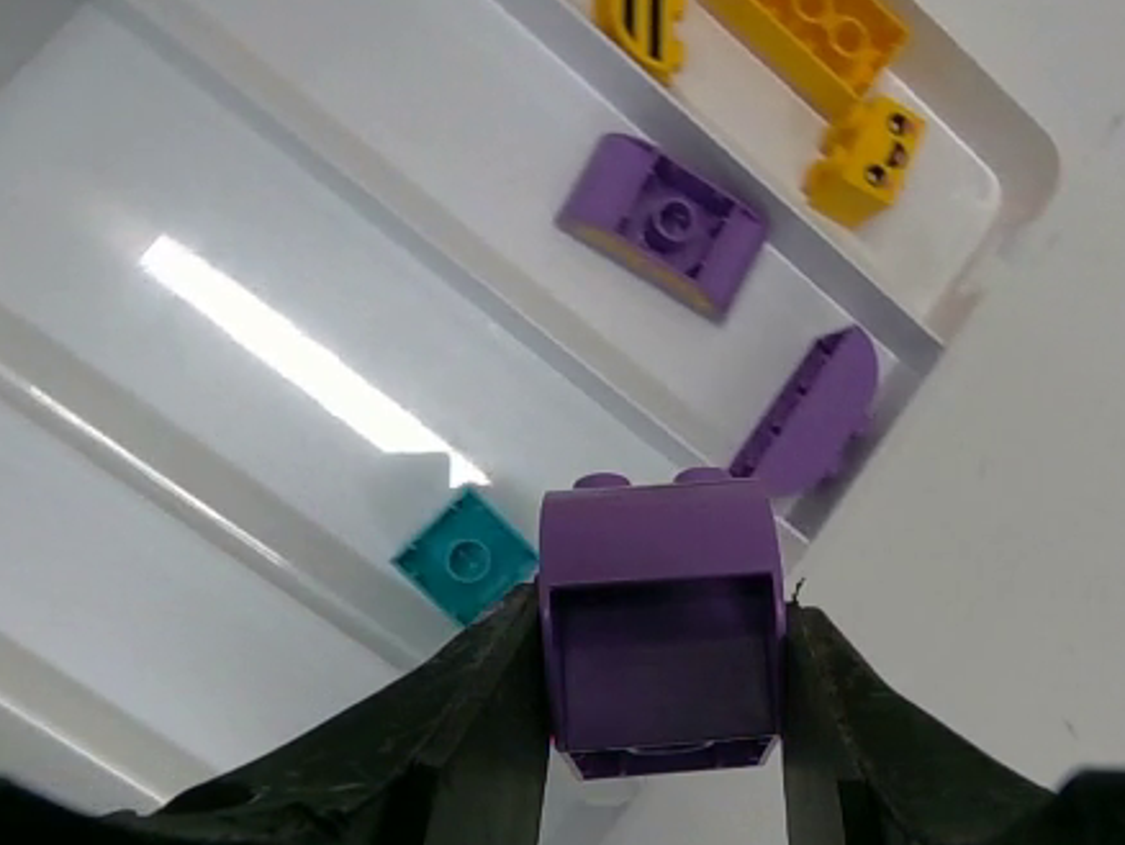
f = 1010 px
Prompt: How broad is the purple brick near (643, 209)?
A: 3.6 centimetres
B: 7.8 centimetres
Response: A

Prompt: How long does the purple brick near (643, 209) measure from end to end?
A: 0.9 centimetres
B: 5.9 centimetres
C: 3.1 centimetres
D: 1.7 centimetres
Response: B

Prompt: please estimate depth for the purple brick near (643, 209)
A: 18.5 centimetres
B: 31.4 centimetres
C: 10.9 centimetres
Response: B

